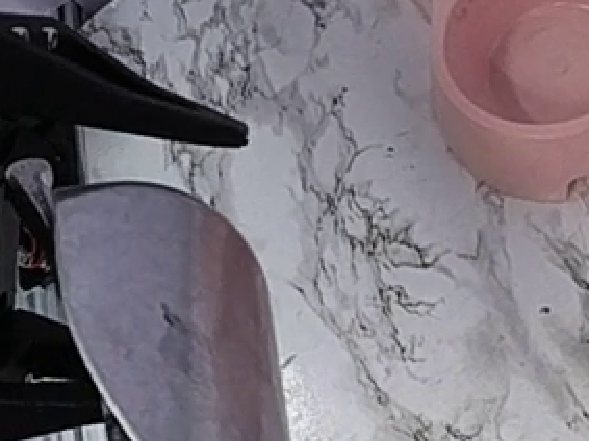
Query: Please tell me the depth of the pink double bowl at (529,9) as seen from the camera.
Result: It's about 42.1 centimeters away.
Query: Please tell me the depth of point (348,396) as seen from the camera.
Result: It's about 40.0 centimeters away.
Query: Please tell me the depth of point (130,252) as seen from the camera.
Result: It's about 10.2 centimeters away.
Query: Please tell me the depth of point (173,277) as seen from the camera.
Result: It's about 10.1 centimeters away.
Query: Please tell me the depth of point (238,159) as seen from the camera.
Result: It's about 50.8 centimeters away.
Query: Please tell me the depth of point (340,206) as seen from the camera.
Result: It's about 45.2 centimeters away.
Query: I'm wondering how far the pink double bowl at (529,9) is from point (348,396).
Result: Looks like 26.0 centimeters.
